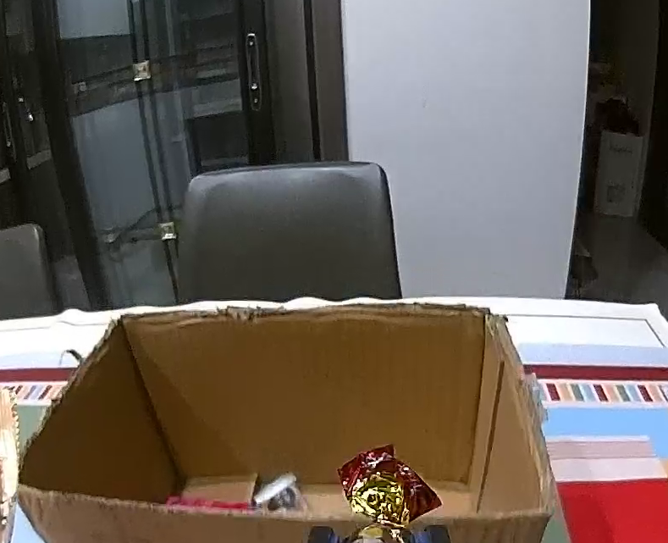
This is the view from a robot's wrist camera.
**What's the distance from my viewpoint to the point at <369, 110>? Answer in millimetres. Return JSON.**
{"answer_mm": 1254}

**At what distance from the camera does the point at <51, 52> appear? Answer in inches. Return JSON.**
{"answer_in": 53.5}

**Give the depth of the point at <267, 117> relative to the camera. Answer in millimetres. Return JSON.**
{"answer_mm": 1383}

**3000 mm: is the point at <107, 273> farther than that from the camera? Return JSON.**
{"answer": false}

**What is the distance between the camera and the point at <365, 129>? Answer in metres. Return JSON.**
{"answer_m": 1.276}

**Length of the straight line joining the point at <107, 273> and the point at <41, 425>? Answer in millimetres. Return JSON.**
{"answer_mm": 1611}

